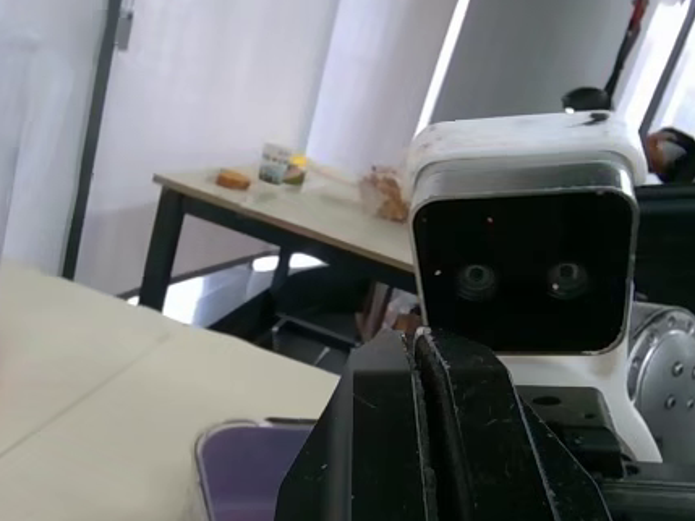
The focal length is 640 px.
The surface at [676, 379] lies at roughly 219 millimetres from the camera.
The surface at [412, 191] and the surface at [676, 427] differ in depth, and the closer of them is the surface at [412, 191].
The real-world distance between the surface at [509, 321] and the surface at [676, 427] is approximately 136 millimetres.
The surface at [509, 321] has a depth from the camera of 128 millimetres.
In this photo, of the surface at [661, 431] and the surface at [511, 216], the one closer to the camera is the surface at [511, 216].
From the viewpoint of this photo, the surface at [613, 143] is 118 millimetres away.
